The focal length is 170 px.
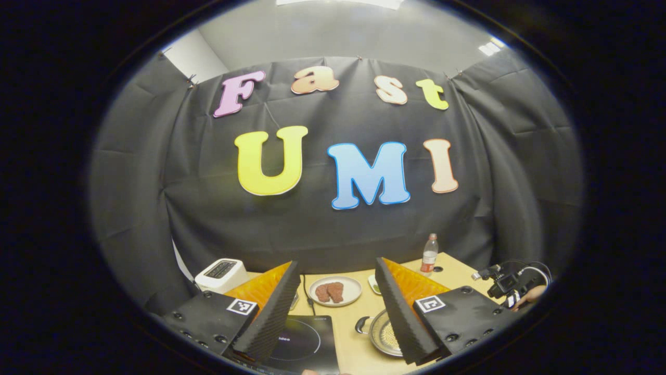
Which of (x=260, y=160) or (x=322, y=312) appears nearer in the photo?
(x=322, y=312)

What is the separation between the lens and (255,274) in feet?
2.264

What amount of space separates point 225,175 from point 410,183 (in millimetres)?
882

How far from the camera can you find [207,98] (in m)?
0.697

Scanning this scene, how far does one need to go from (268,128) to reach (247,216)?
1.588 ft

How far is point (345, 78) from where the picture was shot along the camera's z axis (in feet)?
2.574

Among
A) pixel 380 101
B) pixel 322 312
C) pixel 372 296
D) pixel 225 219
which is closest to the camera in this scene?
pixel 322 312

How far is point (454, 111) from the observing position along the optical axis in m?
0.807

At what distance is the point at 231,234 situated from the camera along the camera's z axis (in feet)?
2.221

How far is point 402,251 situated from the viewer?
746 millimetres

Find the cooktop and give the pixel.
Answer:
(304, 341)

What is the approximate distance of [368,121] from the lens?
75.6 centimetres

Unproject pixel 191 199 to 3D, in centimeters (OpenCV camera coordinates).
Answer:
(-74.6, 5.8, 64.4)

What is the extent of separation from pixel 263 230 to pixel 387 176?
63.2 cm

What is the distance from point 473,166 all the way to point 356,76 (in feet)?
3.161

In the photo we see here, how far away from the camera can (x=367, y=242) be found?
729 millimetres

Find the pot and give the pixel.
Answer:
(382, 333)

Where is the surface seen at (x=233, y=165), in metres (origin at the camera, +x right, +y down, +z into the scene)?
(-0.459, -0.125, 0.672)

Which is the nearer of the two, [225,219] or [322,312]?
[322,312]
